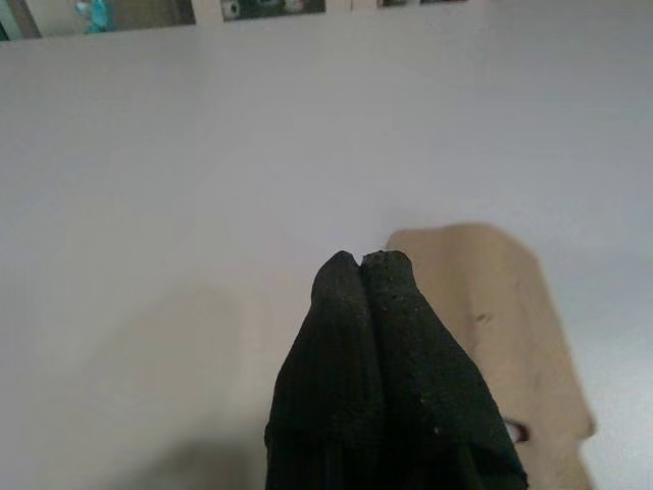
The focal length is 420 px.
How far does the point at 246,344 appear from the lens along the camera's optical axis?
0.152 meters

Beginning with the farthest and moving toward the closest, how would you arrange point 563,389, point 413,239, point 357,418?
point 413,239
point 563,389
point 357,418

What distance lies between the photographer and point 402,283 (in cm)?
7.9

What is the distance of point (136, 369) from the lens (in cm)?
14.6

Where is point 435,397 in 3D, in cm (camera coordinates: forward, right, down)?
(5.9, 1.5, 2.2)

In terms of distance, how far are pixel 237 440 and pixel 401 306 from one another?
0.084 m

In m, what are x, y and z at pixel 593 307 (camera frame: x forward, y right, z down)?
(0.155, 0.099, 0.024)

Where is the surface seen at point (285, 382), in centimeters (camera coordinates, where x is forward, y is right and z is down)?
(6.7, -0.8, 2.3)

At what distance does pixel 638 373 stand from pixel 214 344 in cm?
14.5

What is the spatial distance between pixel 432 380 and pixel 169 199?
0.201 m

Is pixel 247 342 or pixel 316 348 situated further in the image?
pixel 247 342

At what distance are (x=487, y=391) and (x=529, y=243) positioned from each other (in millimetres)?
138

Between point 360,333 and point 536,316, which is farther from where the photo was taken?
point 536,316

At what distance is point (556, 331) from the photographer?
5.69 inches

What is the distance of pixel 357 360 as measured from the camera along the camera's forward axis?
0.206 ft

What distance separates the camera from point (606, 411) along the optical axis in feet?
0.409

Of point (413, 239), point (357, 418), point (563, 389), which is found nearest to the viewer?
point (357, 418)

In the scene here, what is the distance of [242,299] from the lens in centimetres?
16.8

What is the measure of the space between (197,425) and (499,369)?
9.7cm

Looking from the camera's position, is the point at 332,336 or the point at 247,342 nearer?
the point at 332,336

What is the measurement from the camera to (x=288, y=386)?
0.065 meters

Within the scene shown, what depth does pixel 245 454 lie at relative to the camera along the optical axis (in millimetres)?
124

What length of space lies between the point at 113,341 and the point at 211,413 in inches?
2.08
